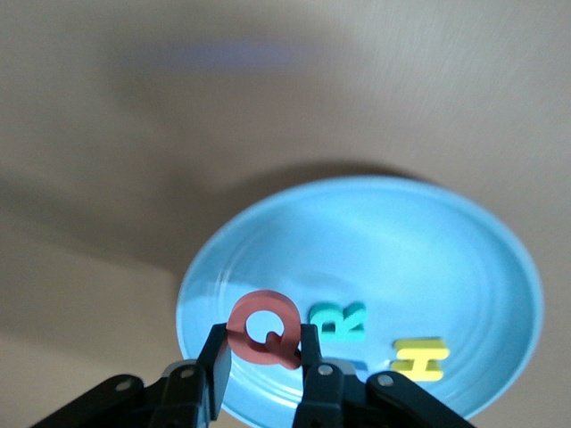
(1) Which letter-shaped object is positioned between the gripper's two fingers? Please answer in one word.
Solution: Q
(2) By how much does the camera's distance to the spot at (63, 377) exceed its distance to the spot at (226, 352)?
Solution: Approximately 10.7 centimeters.
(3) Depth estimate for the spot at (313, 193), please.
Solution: Maybe 16.0 centimeters.
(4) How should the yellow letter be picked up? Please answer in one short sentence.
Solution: Grasp it gently by opposite edges and lift it straight up.
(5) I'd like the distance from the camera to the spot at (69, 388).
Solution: The camera is 25.9 centimeters from the spot at (69, 388).
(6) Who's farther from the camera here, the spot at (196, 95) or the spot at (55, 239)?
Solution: The spot at (55, 239), by depth.
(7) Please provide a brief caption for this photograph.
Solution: Robot gripper with colourful toy letters
